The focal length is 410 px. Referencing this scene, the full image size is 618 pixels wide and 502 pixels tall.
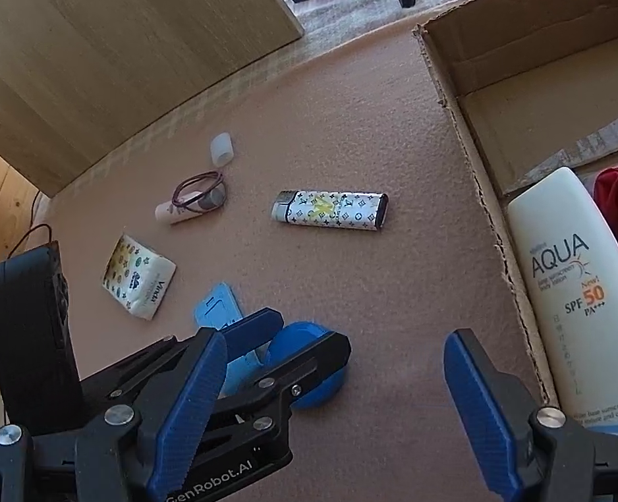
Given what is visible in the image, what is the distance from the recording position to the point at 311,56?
34.9 cm

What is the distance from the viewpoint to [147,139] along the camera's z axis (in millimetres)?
473

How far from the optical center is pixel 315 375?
17.6 centimetres

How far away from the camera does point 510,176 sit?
19.8cm

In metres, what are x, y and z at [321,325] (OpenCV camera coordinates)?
(0.007, 0.043, 0.231)

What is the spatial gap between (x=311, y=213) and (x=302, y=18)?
9.88 inches

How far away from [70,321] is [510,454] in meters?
0.493

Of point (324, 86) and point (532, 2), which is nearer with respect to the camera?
point (532, 2)

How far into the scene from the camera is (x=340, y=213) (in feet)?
0.817

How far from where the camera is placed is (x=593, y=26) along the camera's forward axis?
0.178 meters

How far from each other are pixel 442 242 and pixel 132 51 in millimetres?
393

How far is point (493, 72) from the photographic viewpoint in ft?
0.712

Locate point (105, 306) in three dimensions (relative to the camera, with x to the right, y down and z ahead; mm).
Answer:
(-215, 60, 390)

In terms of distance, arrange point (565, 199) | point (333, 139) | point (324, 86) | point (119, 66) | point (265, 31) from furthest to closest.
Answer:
point (119, 66) → point (265, 31) → point (324, 86) → point (333, 139) → point (565, 199)

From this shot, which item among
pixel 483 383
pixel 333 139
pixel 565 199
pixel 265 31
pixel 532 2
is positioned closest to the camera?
pixel 483 383

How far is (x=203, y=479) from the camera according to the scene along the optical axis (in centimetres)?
11.9

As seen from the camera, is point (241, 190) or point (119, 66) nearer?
point (241, 190)

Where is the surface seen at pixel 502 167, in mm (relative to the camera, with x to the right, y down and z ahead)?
(106, -45, 202)

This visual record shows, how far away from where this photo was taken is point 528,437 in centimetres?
6.5

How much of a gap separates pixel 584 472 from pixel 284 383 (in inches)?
4.96

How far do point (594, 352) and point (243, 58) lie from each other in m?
0.408

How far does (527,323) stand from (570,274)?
0.029 meters

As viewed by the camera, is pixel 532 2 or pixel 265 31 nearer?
pixel 532 2
